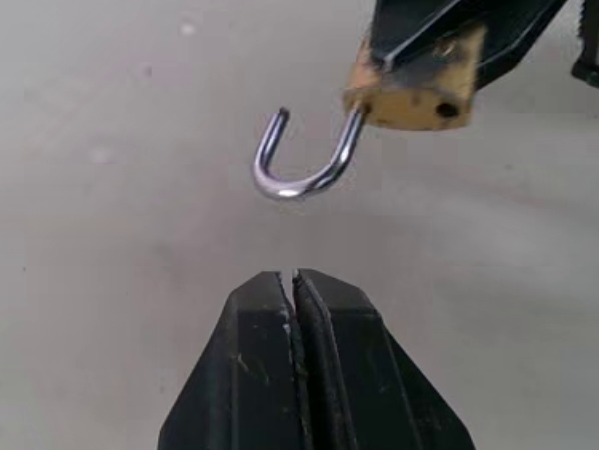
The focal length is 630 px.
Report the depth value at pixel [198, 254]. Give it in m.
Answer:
0.191 metres.
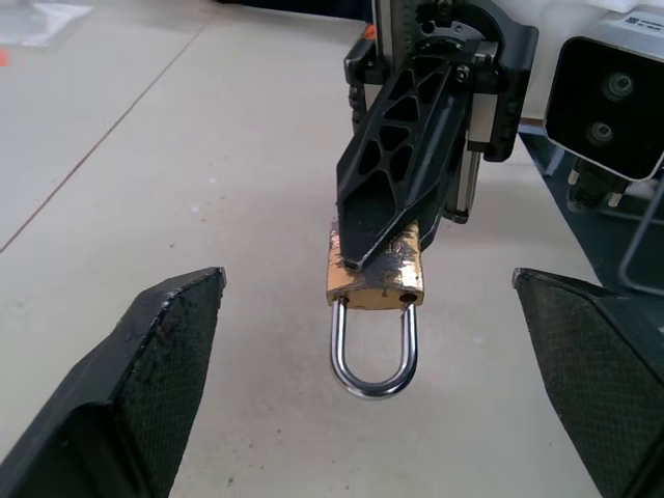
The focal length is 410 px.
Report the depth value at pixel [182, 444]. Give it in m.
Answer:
0.074 metres.
